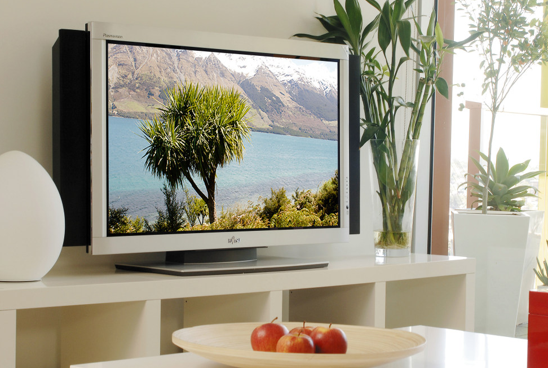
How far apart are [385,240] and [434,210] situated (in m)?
0.87

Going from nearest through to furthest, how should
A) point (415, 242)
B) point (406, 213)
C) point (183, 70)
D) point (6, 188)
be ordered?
point (6, 188), point (183, 70), point (406, 213), point (415, 242)

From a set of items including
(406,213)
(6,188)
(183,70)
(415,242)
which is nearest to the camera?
(6,188)

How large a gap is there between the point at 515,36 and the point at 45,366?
8.25 feet

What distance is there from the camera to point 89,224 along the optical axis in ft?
7.79

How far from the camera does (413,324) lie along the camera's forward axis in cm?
327

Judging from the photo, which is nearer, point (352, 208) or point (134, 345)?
point (134, 345)

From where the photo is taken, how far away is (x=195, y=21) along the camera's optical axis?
2.91m

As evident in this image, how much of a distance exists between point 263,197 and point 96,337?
0.81 m

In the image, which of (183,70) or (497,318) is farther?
(497,318)

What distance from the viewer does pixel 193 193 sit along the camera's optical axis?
2563mm

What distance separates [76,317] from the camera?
2.45 metres

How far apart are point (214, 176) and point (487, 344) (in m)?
1.36

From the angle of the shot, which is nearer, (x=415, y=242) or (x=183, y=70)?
(x=183, y=70)

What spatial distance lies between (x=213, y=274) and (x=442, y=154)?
1.82 m

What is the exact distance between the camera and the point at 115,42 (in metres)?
2.42

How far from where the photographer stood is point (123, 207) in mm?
2418

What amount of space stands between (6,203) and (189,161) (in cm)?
68

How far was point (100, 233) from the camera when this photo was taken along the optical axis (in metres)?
2.36

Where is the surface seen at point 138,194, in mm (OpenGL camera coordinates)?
(-466, -36, -2448)

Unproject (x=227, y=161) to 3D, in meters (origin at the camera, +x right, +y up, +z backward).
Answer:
(-0.17, 0.08, -2.64)

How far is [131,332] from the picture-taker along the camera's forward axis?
224cm

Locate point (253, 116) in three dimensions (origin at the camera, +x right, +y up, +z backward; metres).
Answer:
(-0.08, 0.26, -2.73)
